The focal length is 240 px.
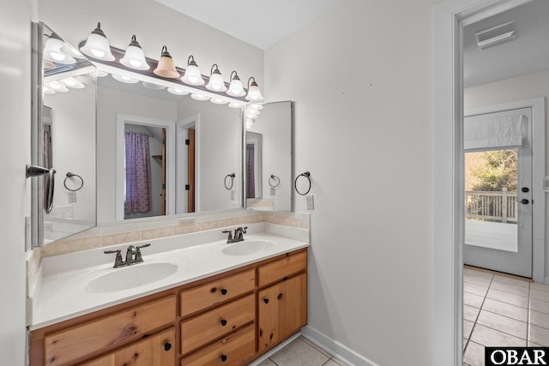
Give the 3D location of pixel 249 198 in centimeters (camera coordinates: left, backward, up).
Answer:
(24, -227, -15)

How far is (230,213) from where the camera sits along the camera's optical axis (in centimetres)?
219

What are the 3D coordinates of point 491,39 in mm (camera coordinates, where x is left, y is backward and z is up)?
(-1855, -2045, 1229)

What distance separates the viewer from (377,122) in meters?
1.58

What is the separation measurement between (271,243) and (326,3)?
1906mm

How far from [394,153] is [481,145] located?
106 inches

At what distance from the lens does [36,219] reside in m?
0.97

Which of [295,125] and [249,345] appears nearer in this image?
[249,345]

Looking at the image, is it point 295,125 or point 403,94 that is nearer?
point 403,94

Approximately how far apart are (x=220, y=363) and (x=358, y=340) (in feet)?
3.11

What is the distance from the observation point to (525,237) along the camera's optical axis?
299 cm

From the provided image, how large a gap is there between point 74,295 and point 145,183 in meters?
0.79

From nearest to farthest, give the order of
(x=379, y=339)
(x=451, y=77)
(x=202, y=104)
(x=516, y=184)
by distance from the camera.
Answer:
(x=451, y=77) → (x=379, y=339) → (x=202, y=104) → (x=516, y=184)

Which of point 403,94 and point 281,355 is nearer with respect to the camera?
point 403,94

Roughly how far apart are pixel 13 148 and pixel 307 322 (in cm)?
210

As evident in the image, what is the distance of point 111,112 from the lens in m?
1.57

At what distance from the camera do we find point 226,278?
58.5 inches

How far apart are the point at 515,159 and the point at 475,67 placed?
52.4 inches

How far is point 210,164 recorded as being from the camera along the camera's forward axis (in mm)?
2051

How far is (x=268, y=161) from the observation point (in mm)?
2215

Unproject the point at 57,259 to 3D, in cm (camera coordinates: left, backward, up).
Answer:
(123, -135, -43)

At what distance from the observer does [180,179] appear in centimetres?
188

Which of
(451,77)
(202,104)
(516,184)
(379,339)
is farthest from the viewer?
(516,184)
